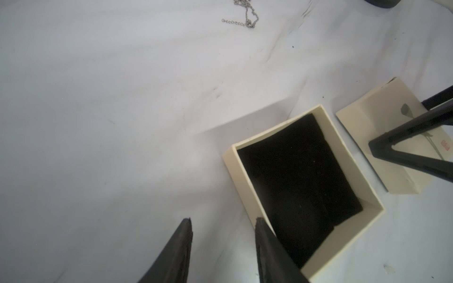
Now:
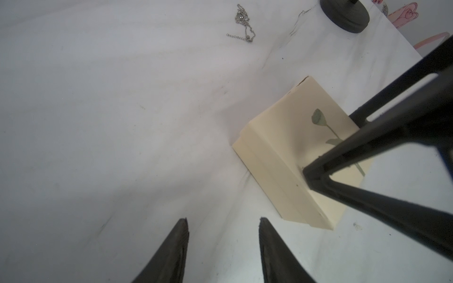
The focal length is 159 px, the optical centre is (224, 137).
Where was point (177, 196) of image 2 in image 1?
[151, 239]
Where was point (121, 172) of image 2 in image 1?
[79, 210]
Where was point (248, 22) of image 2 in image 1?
[249, 2]
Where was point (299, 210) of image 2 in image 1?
moved
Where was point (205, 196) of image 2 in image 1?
hidden
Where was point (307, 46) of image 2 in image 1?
[325, 29]
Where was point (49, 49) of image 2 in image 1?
out of view
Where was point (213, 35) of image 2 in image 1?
[205, 22]
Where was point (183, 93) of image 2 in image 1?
[164, 100]
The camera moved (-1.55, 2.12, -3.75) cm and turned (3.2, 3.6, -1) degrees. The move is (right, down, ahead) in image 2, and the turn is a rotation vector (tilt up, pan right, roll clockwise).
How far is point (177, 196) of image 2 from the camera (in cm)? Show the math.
In image 1: (151, 239)
Lens distortion: small, but non-square pixels can throw off triangulation
Depth by eye ≈ 13.5 cm
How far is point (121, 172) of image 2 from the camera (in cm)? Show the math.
In image 1: (79, 210)
Lens distortion: small
Without the rotation = (79, 210) rotated by (-3.2, -3.6, 1) degrees = (53, 223)
Shift in x = 53 − 121 = -68 px
Pixels from centre = 53 − 224 = -171 px
Depth = (focal length × move right − pixels from centre × move ahead) ÷ shift = (159 × (-1.55) − (-171) × (-3.75)) ÷ (-68) = (-246.45 − 641.25) ÷ (-68) = -887.7 ÷ (-68) = 13.1 cm
